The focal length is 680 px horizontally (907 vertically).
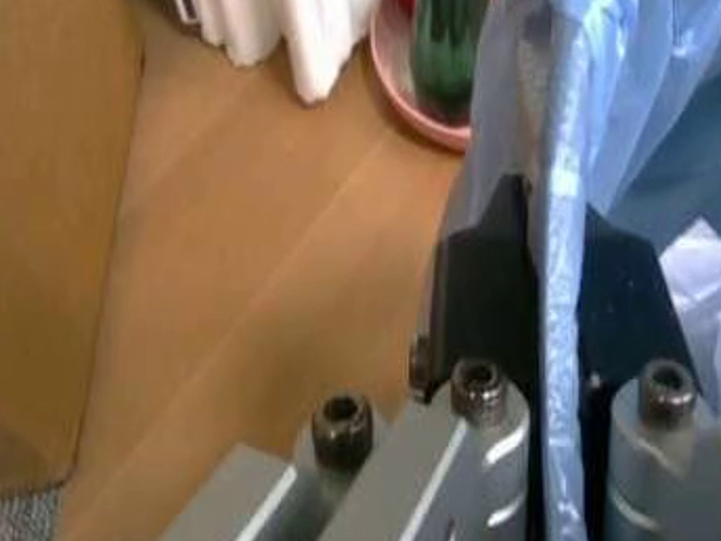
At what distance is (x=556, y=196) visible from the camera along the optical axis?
3.83 inches

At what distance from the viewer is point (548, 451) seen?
0.301 ft

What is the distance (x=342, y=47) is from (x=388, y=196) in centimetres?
13.3

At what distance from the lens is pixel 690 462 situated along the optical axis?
7.8 cm

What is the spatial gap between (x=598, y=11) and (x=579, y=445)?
50 mm

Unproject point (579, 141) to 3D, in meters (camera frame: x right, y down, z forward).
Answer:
(0.033, -0.015, 0.099)

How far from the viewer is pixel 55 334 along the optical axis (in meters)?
0.548

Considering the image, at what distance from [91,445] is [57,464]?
2.8 centimetres

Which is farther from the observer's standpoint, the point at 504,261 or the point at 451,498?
the point at 504,261

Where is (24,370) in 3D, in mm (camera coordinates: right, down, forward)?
(-224, 49, 513)

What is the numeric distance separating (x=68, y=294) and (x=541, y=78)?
0.521 meters

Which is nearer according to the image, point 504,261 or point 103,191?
point 504,261

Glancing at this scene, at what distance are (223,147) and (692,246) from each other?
508 mm

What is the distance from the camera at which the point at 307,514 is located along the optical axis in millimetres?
87

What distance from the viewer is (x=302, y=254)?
610 millimetres

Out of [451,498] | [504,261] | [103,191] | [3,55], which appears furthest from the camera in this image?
[103,191]

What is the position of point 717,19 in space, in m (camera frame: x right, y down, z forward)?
(0.093, -0.049, 0.163)

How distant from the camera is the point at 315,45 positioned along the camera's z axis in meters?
0.641

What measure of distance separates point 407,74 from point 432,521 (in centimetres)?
62.0

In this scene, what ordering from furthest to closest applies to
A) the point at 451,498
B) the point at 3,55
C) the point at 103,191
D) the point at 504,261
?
the point at 103,191 > the point at 3,55 > the point at 504,261 > the point at 451,498

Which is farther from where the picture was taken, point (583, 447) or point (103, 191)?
point (103, 191)

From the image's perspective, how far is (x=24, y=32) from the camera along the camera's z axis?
20.95 inches

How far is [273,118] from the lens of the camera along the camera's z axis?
0.687 m
